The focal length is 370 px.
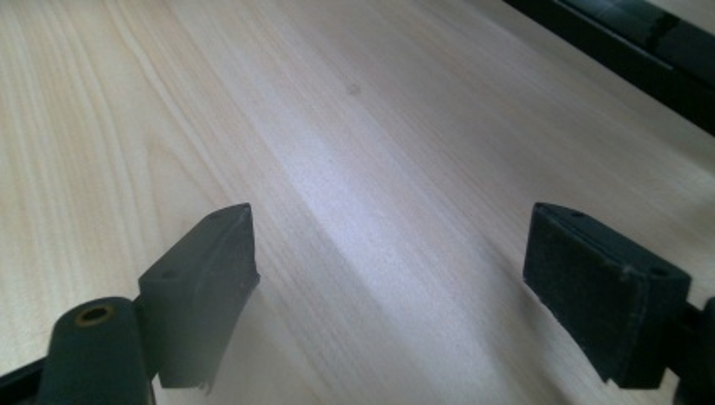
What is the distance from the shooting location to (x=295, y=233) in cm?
12.4

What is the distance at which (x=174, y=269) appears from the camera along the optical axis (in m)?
0.07

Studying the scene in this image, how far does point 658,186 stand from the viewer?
4.80 inches

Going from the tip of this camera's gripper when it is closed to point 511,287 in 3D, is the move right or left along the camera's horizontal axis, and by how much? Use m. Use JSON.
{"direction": "right", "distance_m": 0.038}

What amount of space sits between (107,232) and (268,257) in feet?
0.19

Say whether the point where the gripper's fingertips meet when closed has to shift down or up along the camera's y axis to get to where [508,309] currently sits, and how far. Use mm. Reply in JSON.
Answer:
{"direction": "down", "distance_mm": 25}

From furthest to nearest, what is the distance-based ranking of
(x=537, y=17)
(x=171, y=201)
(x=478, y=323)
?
(x=537, y=17) > (x=171, y=201) > (x=478, y=323)

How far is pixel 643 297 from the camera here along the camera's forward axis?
2.38 inches

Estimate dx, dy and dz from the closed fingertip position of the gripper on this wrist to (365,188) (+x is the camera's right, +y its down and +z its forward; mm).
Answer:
(-6, -11, 18)

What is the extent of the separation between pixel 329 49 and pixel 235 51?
0.04m

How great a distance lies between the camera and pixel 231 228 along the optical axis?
3.22 inches

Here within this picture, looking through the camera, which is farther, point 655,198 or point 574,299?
point 655,198

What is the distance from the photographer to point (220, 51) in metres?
0.17

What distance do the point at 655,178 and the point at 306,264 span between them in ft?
0.40

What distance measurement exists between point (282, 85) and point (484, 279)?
0.369 ft

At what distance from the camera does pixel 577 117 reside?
139 millimetres

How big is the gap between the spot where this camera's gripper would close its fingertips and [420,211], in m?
0.02

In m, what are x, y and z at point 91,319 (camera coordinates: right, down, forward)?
(-0.044, 0.020, 0.060)

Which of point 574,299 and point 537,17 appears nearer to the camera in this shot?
point 574,299

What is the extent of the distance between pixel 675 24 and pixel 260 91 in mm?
170

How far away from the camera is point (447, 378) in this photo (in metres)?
0.10

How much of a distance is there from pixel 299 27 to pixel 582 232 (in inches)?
6.11

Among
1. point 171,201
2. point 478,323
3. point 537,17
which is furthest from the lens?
point 537,17

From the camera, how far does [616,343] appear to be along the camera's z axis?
65mm

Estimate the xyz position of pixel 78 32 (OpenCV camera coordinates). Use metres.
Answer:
(-0.142, -0.086, 0.185)

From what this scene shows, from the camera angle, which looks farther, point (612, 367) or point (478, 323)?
point (478, 323)

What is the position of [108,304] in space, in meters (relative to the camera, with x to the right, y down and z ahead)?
(-0.042, 0.017, 0.061)
